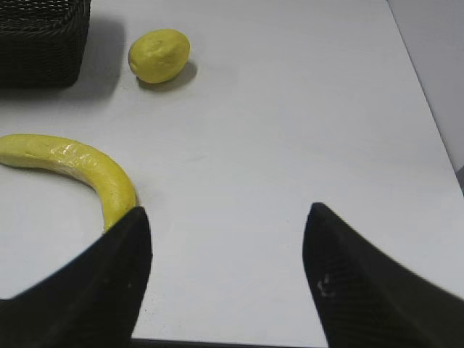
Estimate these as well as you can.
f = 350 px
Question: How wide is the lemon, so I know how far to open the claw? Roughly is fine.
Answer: 90 mm

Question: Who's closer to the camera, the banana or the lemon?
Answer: The banana

